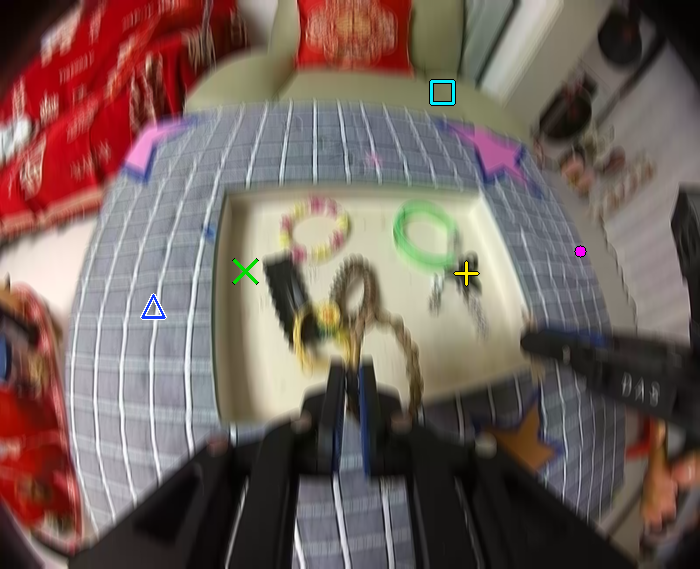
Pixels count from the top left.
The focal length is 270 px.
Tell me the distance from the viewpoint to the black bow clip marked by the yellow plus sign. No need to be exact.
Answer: 25 centimetres from the camera.
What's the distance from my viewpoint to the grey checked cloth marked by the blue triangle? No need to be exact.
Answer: 21 centimetres or so.
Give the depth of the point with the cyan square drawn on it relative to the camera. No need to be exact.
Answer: Depth: 68 centimetres.
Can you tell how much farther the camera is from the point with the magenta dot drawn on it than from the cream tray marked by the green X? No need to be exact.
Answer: About 12 centimetres further away.
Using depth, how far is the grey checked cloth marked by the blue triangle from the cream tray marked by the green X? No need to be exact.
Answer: Estimated: 10 centimetres.
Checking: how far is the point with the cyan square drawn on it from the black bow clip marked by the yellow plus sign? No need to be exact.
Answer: Estimated: 82 centimetres.
